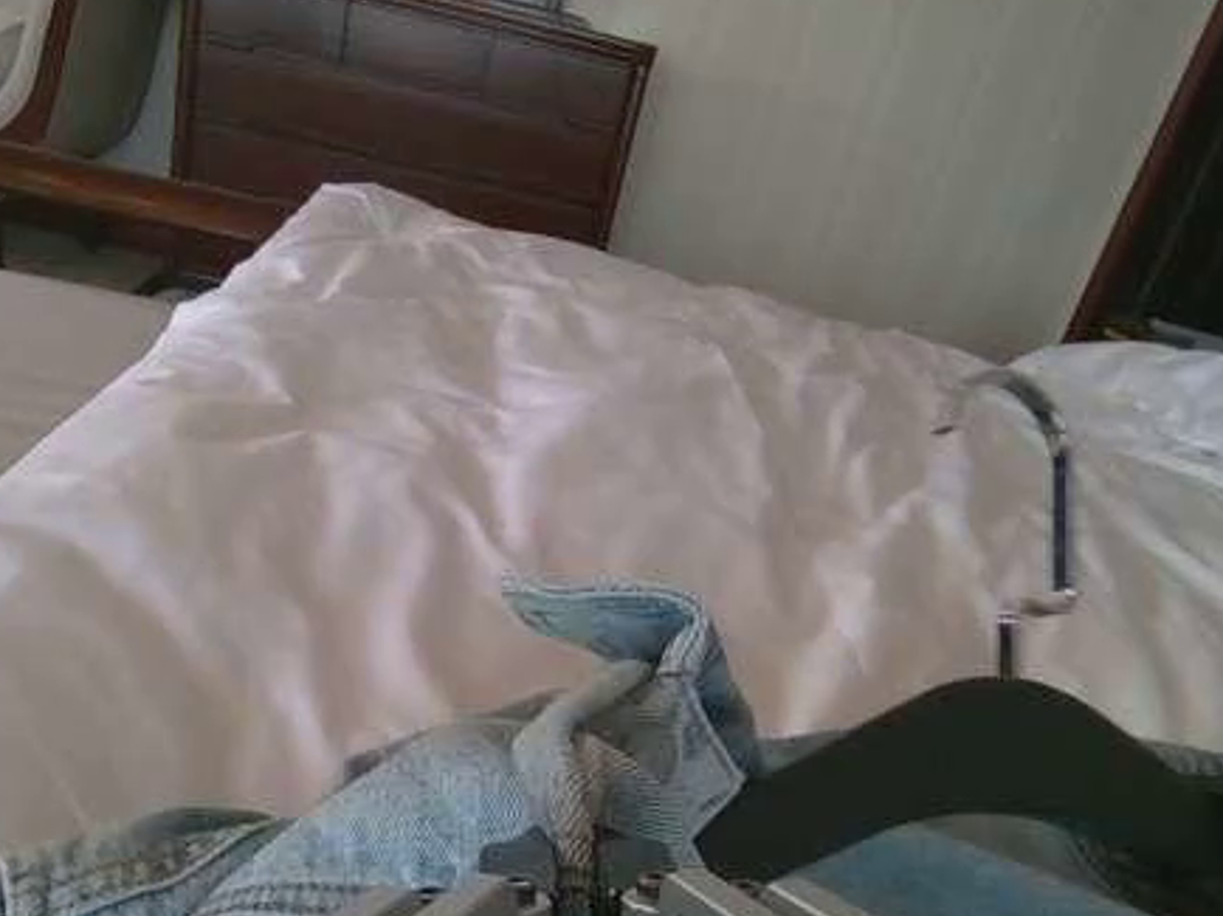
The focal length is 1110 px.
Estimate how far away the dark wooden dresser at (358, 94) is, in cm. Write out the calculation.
Physical size ≈ 112.8 cm
Edge pixels: (182, 51), (625, 159)
Size in the image = √((625 − 182)² + (159 − 51)²) = 456 px
Distance = focal length × physical size / size in the image = 1110 × 112.8 / 456 = 274.6 cm
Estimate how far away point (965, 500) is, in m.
0.883
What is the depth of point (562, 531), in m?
0.648
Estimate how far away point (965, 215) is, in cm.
335.7
